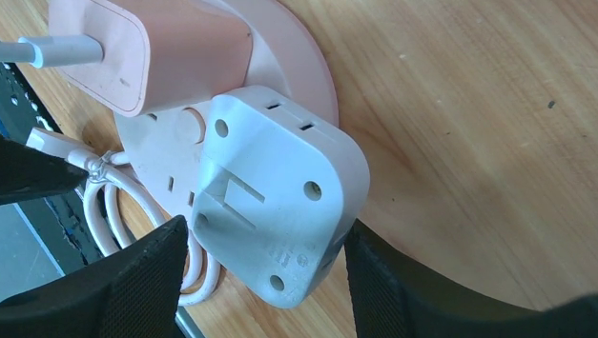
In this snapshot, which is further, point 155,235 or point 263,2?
point 263,2

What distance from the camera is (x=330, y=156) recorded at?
0.353 feet

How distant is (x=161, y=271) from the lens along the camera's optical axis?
0.111 meters

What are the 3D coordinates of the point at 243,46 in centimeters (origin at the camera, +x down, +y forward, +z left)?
(-3.8, 12.8, 1.7)

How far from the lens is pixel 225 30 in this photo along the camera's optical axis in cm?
11.9

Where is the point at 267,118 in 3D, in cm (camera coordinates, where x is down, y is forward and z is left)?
(-1.4, 11.4, 0.9)

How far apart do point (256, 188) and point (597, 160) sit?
3.85 inches

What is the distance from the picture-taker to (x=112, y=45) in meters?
0.101

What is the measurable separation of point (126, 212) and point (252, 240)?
0.531 ft

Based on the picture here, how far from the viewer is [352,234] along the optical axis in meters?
0.124

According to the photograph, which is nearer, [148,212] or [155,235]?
[155,235]

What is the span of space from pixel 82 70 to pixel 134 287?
0.203ft

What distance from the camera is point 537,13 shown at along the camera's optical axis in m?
0.114

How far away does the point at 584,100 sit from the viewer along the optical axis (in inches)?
4.53

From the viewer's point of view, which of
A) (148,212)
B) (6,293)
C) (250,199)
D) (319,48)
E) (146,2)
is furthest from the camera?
(6,293)

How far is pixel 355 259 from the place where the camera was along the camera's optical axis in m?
0.118

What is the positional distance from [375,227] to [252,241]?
2.19 inches

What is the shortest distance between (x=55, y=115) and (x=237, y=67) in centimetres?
20.2

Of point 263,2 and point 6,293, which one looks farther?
point 6,293

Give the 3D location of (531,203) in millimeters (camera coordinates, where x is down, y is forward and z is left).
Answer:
(11, 131, -73)

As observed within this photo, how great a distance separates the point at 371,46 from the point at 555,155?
6.6 cm

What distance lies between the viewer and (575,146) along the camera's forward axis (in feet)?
0.393

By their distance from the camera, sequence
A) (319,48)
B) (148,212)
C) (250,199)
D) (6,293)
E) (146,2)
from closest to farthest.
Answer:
(146,2) → (250,199) → (319,48) → (148,212) → (6,293)
